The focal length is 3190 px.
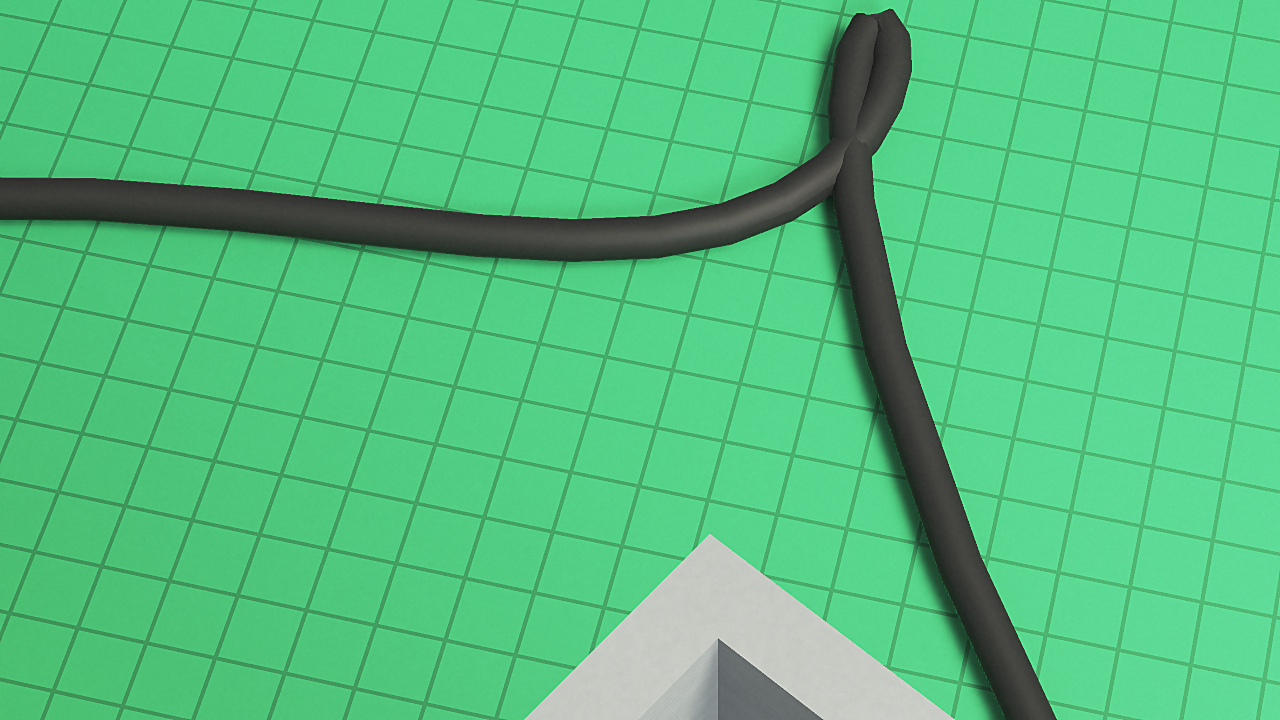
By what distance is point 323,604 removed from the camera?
418 mm

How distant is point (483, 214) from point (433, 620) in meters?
0.062

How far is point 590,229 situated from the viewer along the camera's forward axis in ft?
1.452

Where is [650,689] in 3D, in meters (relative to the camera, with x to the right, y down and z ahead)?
(0.001, 0.023, 0.220)

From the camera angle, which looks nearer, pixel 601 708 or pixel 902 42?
pixel 601 708

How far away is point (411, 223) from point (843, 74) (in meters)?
0.066

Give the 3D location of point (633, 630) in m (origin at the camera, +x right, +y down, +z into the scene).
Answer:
(0.000, 0.019, 0.223)

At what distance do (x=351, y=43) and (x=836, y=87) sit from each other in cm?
7.2

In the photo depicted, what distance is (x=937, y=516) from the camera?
1.368ft

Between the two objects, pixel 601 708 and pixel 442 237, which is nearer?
pixel 601 708

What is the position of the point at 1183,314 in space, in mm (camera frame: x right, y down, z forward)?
(75, -6, 440)

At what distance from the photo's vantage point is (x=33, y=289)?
44.6 centimetres

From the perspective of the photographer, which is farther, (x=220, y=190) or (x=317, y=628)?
(x=220, y=190)

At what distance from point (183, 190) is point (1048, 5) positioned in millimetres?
129

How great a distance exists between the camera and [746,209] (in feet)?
1.457

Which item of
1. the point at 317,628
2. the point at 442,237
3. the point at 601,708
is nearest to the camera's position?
the point at 601,708

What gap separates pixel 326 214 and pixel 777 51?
0.235 feet

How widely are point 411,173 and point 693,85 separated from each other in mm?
43

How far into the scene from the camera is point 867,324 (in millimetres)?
434

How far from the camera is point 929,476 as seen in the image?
42.0 cm

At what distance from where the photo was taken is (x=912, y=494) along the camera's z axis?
422mm

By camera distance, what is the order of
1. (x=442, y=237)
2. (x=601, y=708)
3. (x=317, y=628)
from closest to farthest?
(x=601, y=708)
(x=317, y=628)
(x=442, y=237)

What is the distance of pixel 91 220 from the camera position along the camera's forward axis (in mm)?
451
